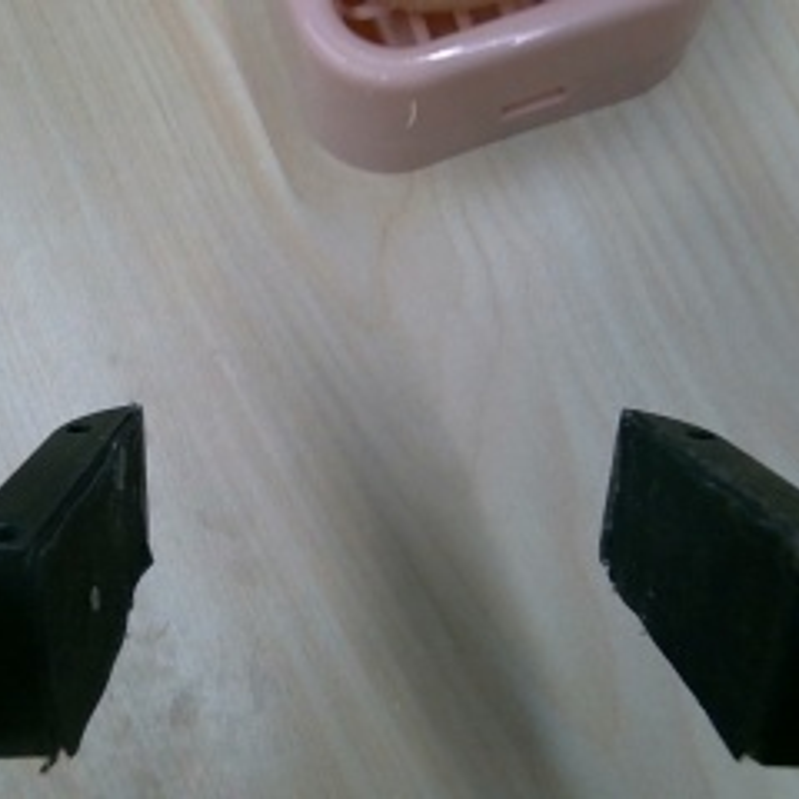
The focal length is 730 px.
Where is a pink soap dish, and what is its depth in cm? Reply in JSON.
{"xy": [421, 84], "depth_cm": 12.4}
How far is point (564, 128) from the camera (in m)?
0.154
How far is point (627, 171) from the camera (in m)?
0.152
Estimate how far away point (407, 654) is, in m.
0.147
